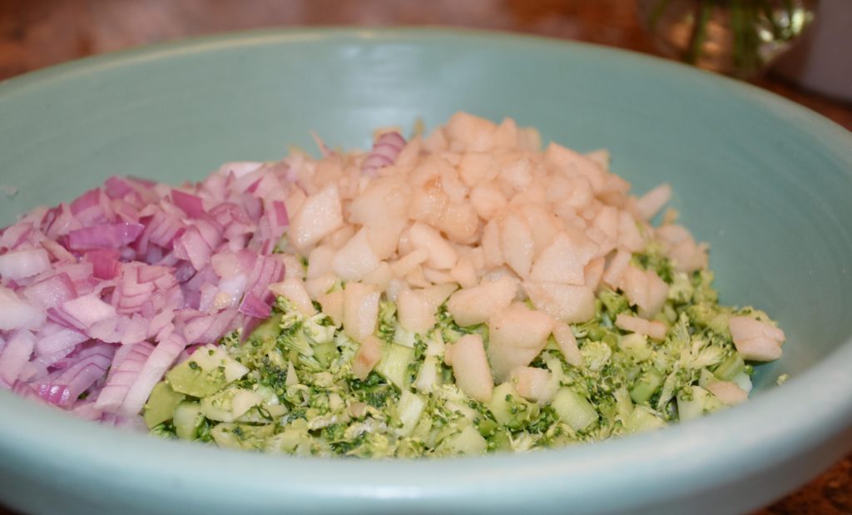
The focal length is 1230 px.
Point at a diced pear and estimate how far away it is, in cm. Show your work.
Position in the image: (517, 338)
Endpoints: (492, 371), (536, 311)
Size in pixels = √((536 − 492)² + (371 − 311)²) = 74 px
Real size ≈ 1.9 cm
Depth = focal length × real size ÷ size in pixels = 1230 × 1.9 ÷ 74 = 31.6 cm
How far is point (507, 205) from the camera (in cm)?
34.7
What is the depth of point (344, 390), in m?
0.31
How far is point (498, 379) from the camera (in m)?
0.32
